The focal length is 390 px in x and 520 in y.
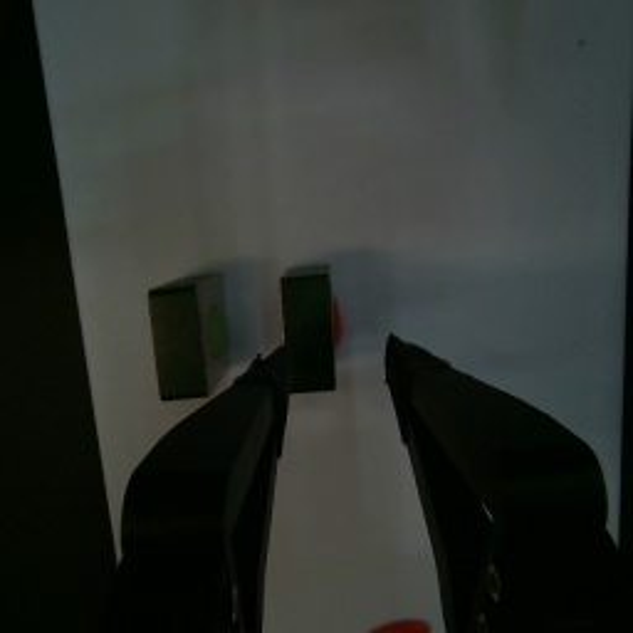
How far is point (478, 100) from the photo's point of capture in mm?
177

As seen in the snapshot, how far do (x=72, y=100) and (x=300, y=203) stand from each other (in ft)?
0.382

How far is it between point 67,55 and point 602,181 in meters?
0.256

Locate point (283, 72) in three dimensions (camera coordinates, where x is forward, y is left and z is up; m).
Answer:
(0.179, 0.017, 0.085)

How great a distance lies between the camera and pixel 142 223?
19.2 cm

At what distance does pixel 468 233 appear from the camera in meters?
0.185

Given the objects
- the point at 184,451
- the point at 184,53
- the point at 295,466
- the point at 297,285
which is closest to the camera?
the point at 184,451

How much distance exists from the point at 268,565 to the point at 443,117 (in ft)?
0.643

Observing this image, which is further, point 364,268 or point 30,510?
point 30,510

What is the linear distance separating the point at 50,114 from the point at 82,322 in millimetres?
78

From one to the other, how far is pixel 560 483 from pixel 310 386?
0.338ft

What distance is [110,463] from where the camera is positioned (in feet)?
0.690

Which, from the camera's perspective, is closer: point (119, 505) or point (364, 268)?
point (364, 268)

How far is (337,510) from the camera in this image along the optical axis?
0.207 m

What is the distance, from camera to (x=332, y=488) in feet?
0.675

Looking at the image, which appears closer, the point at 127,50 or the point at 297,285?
the point at 297,285

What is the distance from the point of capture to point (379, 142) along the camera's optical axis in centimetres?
18.1

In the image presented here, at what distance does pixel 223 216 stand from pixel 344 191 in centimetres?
6.0

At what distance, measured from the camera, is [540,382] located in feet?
0.632

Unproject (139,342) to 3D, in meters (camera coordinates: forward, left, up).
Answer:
(0.200, 0.093, -0.010)

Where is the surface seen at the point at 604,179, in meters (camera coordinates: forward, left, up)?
(0.178, -0.133, 0.048)

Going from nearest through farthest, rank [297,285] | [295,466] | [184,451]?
[184,451] → [297,285] → [295,466]

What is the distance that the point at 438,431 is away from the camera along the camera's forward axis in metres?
0.099
